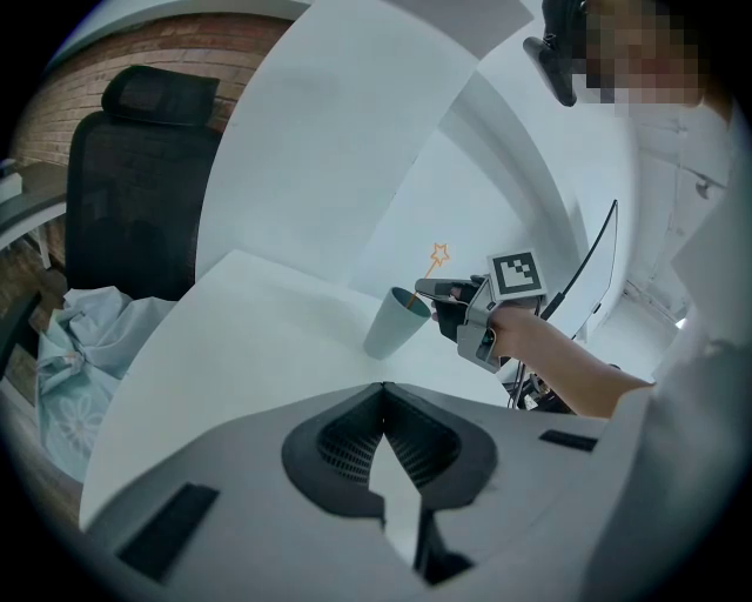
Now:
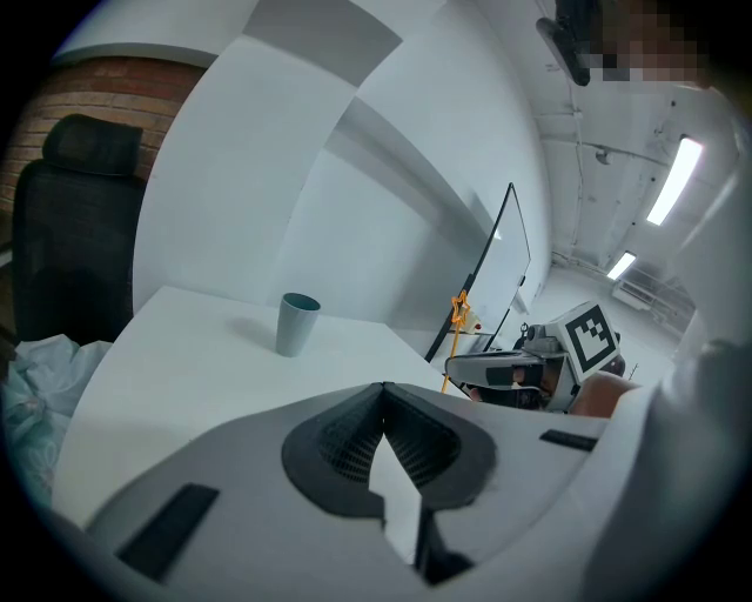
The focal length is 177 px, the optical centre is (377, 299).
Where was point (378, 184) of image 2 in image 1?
[483, 171]
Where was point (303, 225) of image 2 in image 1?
[396, 203]
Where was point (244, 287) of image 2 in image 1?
[328, 264]
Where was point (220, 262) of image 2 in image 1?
[305, 232]
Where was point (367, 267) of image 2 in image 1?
[452, 261]
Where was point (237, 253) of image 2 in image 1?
[327, 224]
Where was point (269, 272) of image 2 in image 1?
[359, 251]
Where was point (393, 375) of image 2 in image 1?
[472, 394]
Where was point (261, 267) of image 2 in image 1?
[351, 245]
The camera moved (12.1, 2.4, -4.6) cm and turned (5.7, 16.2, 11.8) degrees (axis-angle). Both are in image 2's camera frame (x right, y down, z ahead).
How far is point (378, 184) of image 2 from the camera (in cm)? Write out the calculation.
Same point in image 1: (483, 171)
Lens distortion: too large to triangulate
Depth by eye ≈ 68.4 cm
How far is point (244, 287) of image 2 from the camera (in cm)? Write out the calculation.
Same point in image 1: (328, 264)
Lens distortion: too large to triangulate
Depth by eye ≈ 42.3 cm
